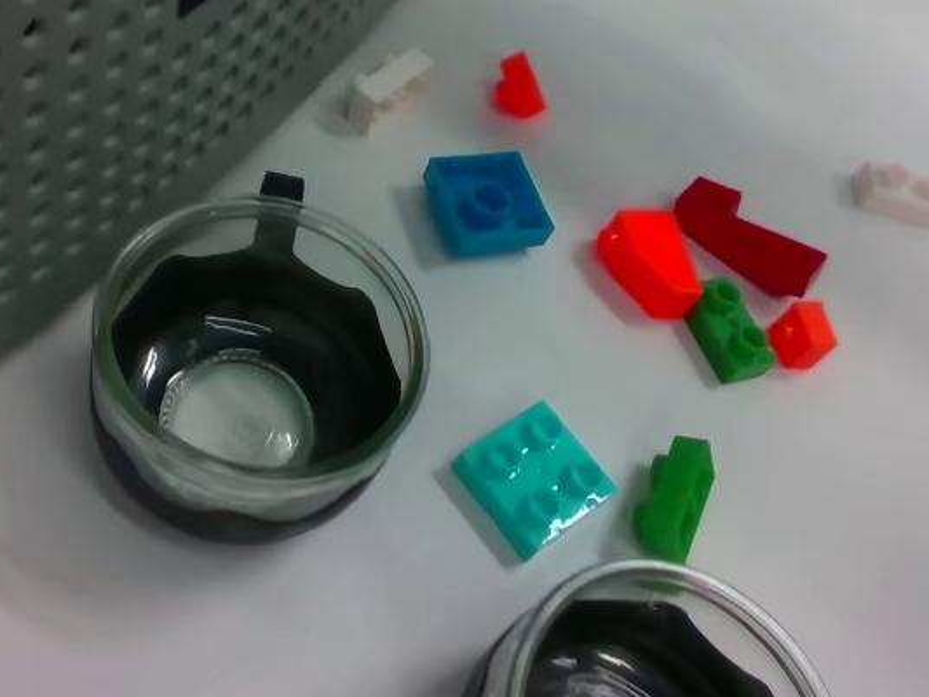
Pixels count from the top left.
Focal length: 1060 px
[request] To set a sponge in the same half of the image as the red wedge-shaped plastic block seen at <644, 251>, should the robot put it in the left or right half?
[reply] right
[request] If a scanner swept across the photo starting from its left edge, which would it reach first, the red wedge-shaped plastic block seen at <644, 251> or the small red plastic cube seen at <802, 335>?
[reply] the red wedge-shaped plastic block
